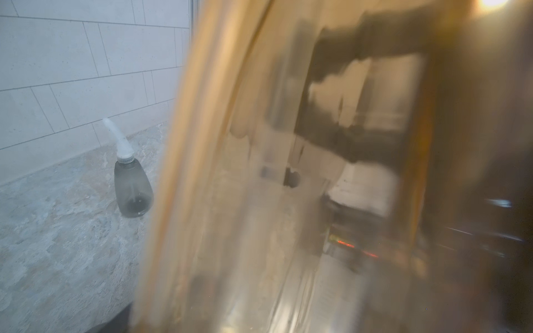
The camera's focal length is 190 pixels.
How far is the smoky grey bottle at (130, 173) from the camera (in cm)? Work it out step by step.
True span ≈ 19.4 cm
Edges: (124, 135), (138, 217)
Span in the image = √((138 - 124)² + (217 - 135)²) = 83 px
Distance = focal length · true span / span in the image = 190 · 19.4 / 83 = 44.4 cm
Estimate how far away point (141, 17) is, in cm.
58.5
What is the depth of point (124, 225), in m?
0.448
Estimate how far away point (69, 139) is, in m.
0.558
